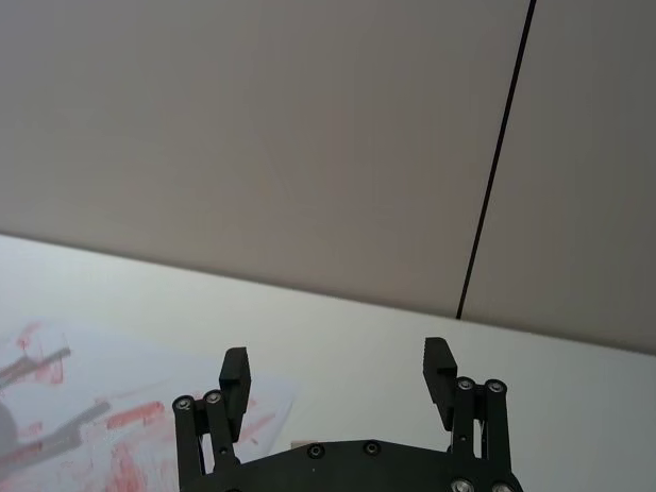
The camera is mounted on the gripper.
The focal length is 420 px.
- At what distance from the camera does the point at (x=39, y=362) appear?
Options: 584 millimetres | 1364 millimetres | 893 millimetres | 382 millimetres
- 382 millimetres
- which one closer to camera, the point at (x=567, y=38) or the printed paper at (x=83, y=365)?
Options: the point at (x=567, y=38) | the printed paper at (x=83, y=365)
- the point at (x=567, y=38)
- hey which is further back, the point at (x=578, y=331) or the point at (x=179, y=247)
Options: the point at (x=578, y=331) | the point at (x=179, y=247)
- the point at (x=179, y=247)
